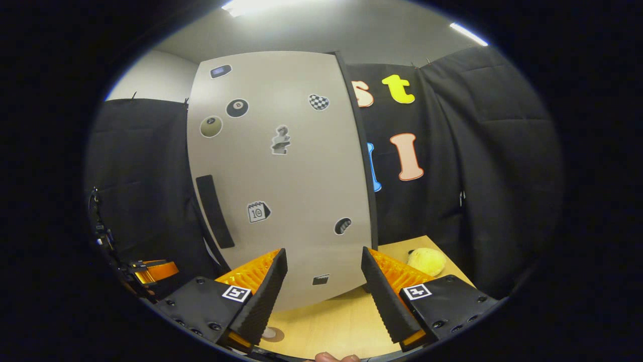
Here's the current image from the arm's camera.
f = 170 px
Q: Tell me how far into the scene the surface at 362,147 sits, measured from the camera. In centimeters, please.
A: Maybe 32.8cm.
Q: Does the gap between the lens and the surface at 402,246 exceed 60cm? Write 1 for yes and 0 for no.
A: 1
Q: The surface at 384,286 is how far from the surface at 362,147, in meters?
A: Approximately 0.304m.
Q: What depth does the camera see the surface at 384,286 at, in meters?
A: The surface at 384,286 sits about 0.078m away.
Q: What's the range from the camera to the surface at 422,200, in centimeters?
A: About 80.9cm from the camera.
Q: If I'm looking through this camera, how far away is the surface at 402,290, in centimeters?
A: Approximately 6.4cm.
